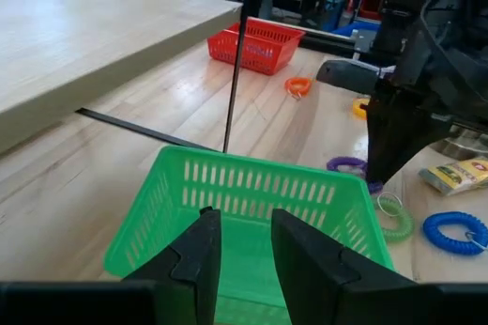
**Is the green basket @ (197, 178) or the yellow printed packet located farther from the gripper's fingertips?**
The yellow printed packet

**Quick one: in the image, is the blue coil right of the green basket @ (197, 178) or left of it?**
Right

